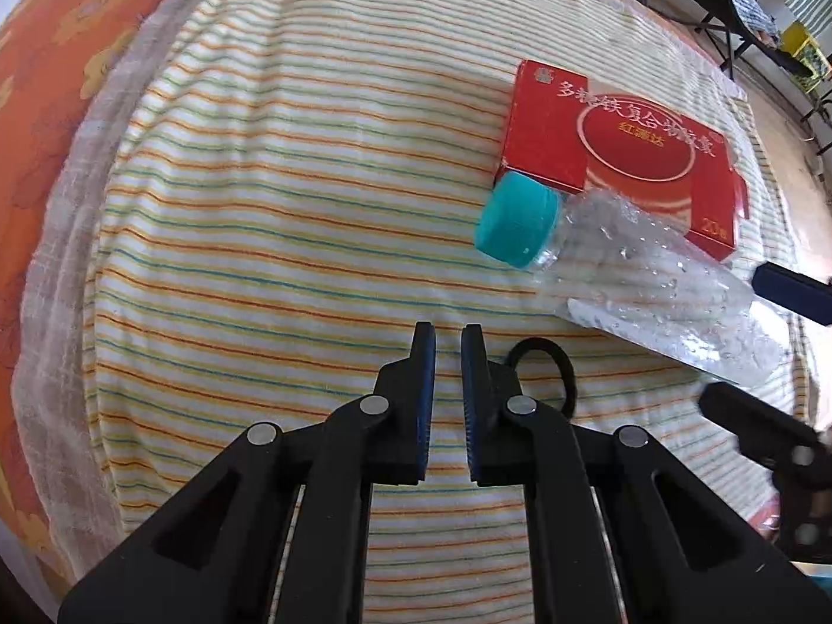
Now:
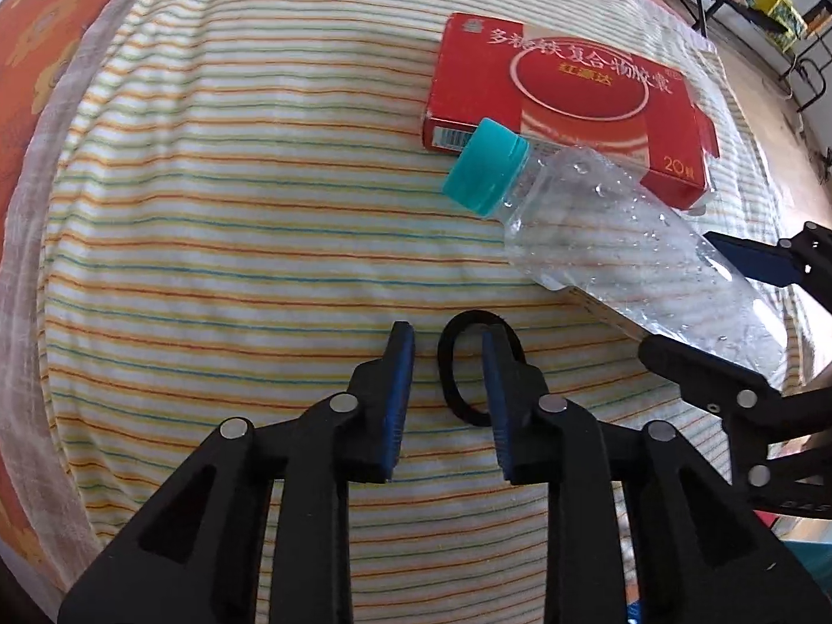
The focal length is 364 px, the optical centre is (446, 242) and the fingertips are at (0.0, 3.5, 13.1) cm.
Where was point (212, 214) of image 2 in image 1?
[294, 228]
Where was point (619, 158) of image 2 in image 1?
[666, 218]
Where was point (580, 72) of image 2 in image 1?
[637, 132]
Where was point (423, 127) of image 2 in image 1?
[497, 170]
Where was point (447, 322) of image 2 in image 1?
[512, 347]
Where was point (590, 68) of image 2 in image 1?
[645, 129]
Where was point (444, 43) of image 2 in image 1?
[516, 91]
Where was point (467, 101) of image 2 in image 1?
[537, 152]
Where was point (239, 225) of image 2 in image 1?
[324, 243]
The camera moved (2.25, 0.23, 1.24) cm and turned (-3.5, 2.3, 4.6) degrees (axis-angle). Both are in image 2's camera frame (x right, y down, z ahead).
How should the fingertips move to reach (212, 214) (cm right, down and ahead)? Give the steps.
Same point in image 1: (294, 228)
Lens distortion: too large to triangulate
Depth by eye ≈ 11.4 cm
Right of the camera ≈ -8.6 cm
Down from the camera ≈ -1.0 cm
Offset = (right, down, depth) − fingertips = (-8.6, -1.0, 11.4) − (0.0, 3.5, 13.1) = (-8.6, -4.5, -1.7) cm
Between the fingers? no
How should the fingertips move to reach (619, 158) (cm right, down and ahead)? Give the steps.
Same point in image 1: (666, 218)
Lens distortion: too large to triangulate
Depth by eye ≈ 13.4 cm
Right of the camera ≈ 7.1 cm
Down from the camera ≈ -3.5 cm
Offset = (right, down, depth) − fingertips = (7.1, -3.5, 13.4) − (0.0, 3.5, 13.1) = (7.1, -7.0, 0.3) cm
Between the fingers? no
